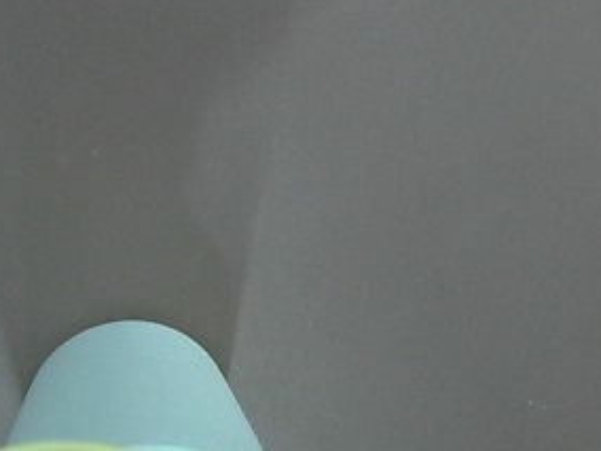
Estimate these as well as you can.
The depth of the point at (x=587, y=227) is 301mm.
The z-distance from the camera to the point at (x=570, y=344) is 313mm.
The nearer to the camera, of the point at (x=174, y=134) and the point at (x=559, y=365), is the point at (x=174, y=134).
